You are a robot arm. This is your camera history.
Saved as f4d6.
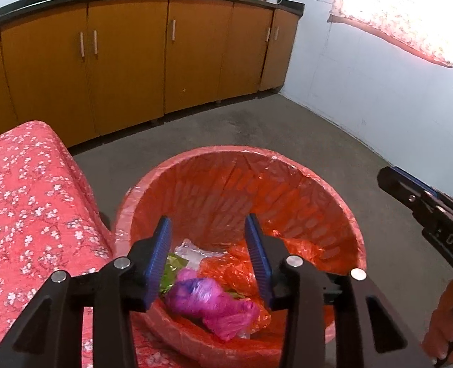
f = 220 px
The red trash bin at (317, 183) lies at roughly 293 mm from the camera.
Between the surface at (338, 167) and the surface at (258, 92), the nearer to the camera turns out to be the surface at (338, 167).
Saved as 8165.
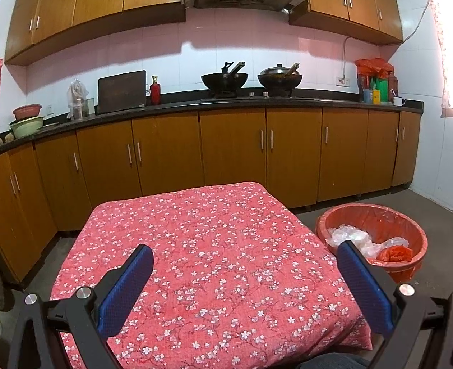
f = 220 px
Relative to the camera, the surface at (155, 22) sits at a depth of 1326 mm.
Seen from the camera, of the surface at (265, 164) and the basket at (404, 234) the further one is the surface at (265, 164).
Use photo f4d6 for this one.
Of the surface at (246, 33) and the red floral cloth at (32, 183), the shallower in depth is the red floral cloth at (32, 183).
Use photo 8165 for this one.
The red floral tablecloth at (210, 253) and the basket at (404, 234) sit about 496 mm from each other.
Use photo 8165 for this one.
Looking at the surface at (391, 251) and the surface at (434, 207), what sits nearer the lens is the surface at (391, 251).
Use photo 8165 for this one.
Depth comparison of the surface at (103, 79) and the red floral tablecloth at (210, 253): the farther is the surface at (103, 79).
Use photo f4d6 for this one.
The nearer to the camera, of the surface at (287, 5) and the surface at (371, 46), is the surface at (371, 46).
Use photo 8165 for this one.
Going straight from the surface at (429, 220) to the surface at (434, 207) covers 298 mm.
